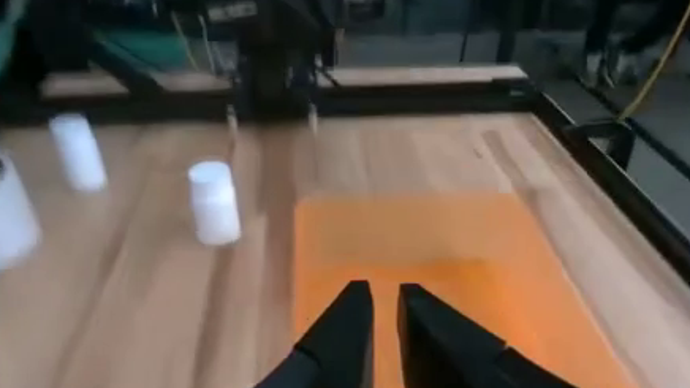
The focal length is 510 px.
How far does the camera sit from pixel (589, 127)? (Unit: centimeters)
64.7 centimeters.

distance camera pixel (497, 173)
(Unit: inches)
23.3 inches.

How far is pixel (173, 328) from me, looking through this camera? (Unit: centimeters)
39.4 centimeters.

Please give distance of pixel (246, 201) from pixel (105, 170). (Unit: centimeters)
18.3 centimeters.

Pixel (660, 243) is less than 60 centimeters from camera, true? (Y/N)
Y.

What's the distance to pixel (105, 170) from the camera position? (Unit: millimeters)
591 millimeters.

